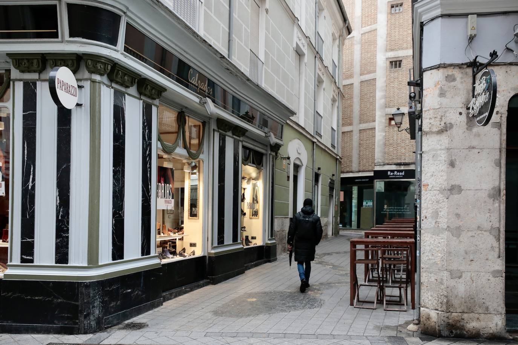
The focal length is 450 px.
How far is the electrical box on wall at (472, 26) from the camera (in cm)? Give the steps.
Opposite edges: (472, 14), (471, 38)
Actual span ≈ 30.1 cm
Span in pixels = sqrt((472 - 471)^2 + (38 - 14)^2) = 24 px
Depth = focal length * actual span / span in pixels = 450 * 30.1 / 24 = 564.4 cm
